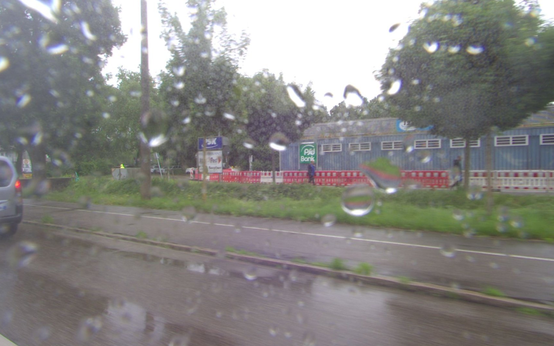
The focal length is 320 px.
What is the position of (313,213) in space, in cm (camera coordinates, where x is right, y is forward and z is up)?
(99, 865, -107)

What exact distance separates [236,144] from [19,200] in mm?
35392

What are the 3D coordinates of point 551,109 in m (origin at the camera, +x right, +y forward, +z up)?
(5.66, 6.61, 1.27)

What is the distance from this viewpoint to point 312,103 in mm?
19051

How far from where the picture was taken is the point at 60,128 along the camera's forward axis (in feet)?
51.2

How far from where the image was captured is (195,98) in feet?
35.0

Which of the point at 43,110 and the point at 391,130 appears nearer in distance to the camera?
the point at 43,110

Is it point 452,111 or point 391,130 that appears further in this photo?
point 391,130

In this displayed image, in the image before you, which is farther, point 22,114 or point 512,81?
point 22,114

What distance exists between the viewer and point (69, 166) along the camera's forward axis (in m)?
48.4

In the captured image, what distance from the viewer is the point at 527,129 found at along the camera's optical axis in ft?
82.5

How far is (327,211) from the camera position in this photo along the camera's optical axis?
8.82 meters

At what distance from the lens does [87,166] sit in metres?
48.4

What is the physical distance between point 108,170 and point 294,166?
108 feet

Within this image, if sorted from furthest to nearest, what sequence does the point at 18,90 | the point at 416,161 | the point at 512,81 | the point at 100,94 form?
the point at 416,161 → the point at 100,94 → the point at 18,90 → the point at 512,81

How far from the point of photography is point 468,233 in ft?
22.3

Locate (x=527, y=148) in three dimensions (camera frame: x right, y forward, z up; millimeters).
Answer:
(19694, 25187, 1883)

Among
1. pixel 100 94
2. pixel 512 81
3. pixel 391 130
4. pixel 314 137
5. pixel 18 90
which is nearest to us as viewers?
pixel 512 81

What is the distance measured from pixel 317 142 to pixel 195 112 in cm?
2440

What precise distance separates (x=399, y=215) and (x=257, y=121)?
11123 mm

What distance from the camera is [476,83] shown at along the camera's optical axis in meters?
6.74

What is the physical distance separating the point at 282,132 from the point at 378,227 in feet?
36.0

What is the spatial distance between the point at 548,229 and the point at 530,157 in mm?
23489
